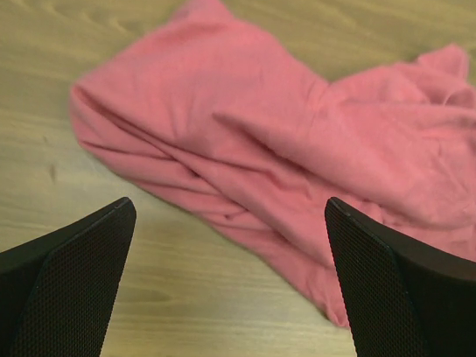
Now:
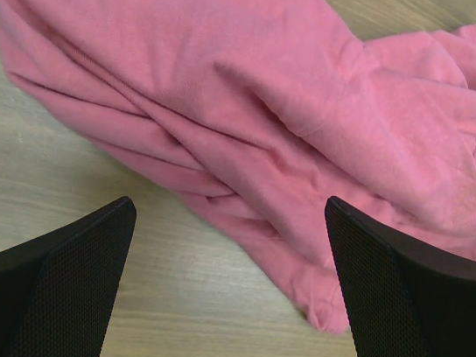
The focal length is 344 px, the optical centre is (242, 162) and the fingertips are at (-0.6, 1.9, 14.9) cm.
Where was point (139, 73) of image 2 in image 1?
[163, 129]
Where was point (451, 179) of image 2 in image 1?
[425, 177]
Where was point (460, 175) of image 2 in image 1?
[432, 173]
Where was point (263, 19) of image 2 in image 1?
[245, 79]
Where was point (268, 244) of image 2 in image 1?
[280, 251]
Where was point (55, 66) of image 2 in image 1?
[108, 133]
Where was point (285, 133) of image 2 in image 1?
[276, 157]
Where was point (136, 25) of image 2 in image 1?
[158, 98]
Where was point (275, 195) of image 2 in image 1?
[276, 207]
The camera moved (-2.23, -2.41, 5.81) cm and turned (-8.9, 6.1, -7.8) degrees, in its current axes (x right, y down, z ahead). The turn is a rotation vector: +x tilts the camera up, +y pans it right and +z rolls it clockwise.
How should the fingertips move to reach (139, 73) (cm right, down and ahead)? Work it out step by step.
Same point in image 1: (163, 129)
Lens distortion: small
With the camera's turn undone = (163, 129) rotated by (8.9, -6.1, 7.8) degrees = (130, 58)
Parallax in y = 58 − 73 = -15 px
Pixels from centre = 58 − 162 = -104 px
Depth = (focal length × move down − pixels from centre × move ahead) ÷ parallax = (344 × (-2.41) − (-104) × 5.81) ÷ (-15) = (-829.04 − (-604.24)) ÷ (-15) = -224.8 ÷ (-15) = 15.0 cm
Right of the camera = (x − centre x) × depth ÷ focal length = (139 − 242) × 15.0 ÷ 344 = -4.5 cm
Down from the camera = (y − centre y) × depth ÷ focal length = (73 − 162) × 15.0 ÷ 344 = -3.9 cm
Offset = (right, down, depth) − fingertips = (-4.5, -3.9, 15.0) − (-0.6, 1.9, 14.9) = (-3.9, -5.8, 0.1) cm
Would the fingertips close on that exact spot? no
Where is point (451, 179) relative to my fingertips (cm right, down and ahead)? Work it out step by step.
Same point in image 1: (425, 177)
Lens distortion: small
With the camera's turn undone = (425, 177) rotated by (8.9, -6.1, 7.8) degrees = (380, 145)
Parallax in x = 380 − 451 = -71 px
Pixels from centre = 380 − 242 = 138 px
Depth = (focal length × move right − pixels from centre × move ahead) ÷ parallax = (344 × (-2.23) − 138 × 5.81) ÷ (-71) = (-767.12 − 801.78) ÷ (-71) = -1568.9 ÷ (-71) = 22.1 cm
Right of the camera ≈ 13.7 cm
Down from the camera ≈ 1.1 cm
Offset = (right, down, depth) − fingertips = (13.7, 1.1, 22.1) − (-0.6, 1.9, 14.9) = (14.3, -0.8, 7.2) cm
Would the fingertips close on that exact spot? no
